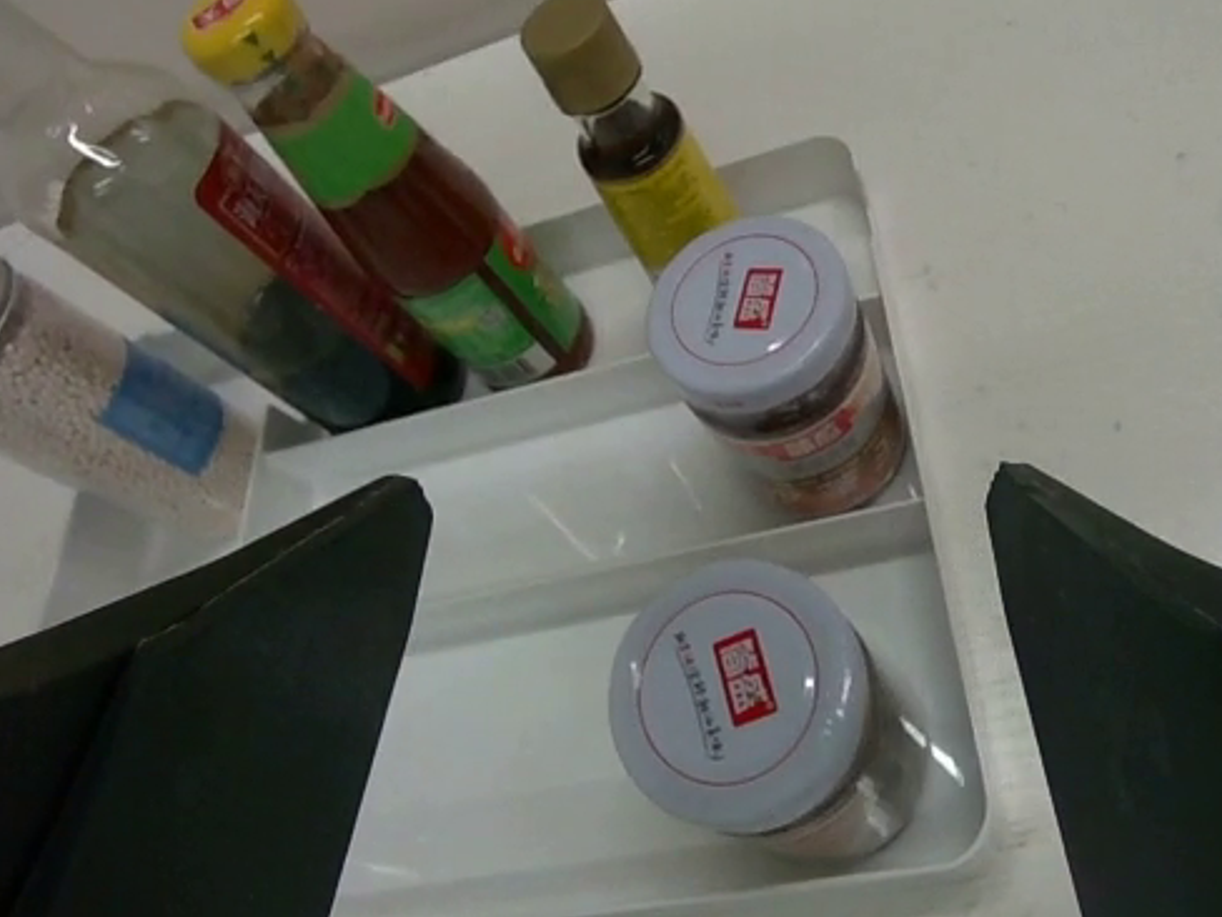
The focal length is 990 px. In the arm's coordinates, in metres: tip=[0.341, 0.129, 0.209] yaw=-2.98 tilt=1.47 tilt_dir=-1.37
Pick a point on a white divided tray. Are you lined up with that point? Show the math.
White divided tray: pixel (579, 492)
Spot straight below the gripper: (857, 666)
Error right in the image: about -0.125 m
Error up in the image: about 0.108 m
Image right, in the arm's axes = (cos(yaw), sin(yaw)) = (cos(-2.98), sin(-2.98)) = (-0.987, -0.161)
Image up, in the arm's axes = (-sin(yaw), cos(yaw)) = (0.161, -0.987)
Move = error right * image right + error up * image up = -0.125 * (-0.987, -0.161) + 0.108 * (0.161, -0.987) = (0.141, -0.086) m
New position = tip + move = (0.341, 0.129) + (0.141, -0.086) = (0.482, 0.043) m
Distance to move = sqrt(0.141^2 + (-0.086)^2) = 0.165 m
Lined up (within 0.02 m)? 0.165 >= 0.02, so no
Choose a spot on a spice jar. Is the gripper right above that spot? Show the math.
Spice jar: pixel (765, 341)
Spot straight below the gripper: (857, 666)
Error right in the image: about -0.018 m
Error up in the image: about 0.091 m
Image right, in the arm's axes = (cos(yaw), sin(yaw)) = (cos(-2.98), sin(-2.98)) = (-0.987, -0.161)
Image up, in the arm's axes = (-sin(yaw), cos(yaw)) = (0.161, -0.987)
Move = error right * image right + error up * image up = -0.018 * (-0.987, -0.161) + 0.091 * (0.161, -0.987) = (0.032, -0.087) m
New position = tip + move = (0.341, 0.129) + (0.032, -0.087) = (0.373, 0.042) m
Distance to move = sqrt(0.032^2 + (-0.087)^2) = 0.093 m
Lined up (within 0.02 m)? 0.093 >= 0.02, so no
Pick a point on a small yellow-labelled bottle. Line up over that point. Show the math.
Small yellow-labelled bottle: pixel (642, 156)
Spot straight below the gripper: (857, 666)
Error right in the image: about -0.053 m
Error up in the image: about 0.163 m
Image right, in the arm's axes = (cos(yaw), sin(yaw)) = (cos(-2.98), sin(-2.98)) = (-0.987, -0.161)
Image up, in the arm's axes = (-sin(yaw), cos(yaw)) = (0.161, -0.987)
Move = error right * image right + error up * image up = -0.053 * (-0.987, -0.161) + 0.163 * (0.161, -0.987) = (0.079, -0.152) m
New position = tip + move = (0.341, 0.129) + (0.079, -0.152) = (0.420, -0.023) m
Distance to move = sqrt(0.079^2 + (-0.152)^2) = 0.171 m
Lined up before the move (within 0.02 m)? 0.171 >= 0.02, so no
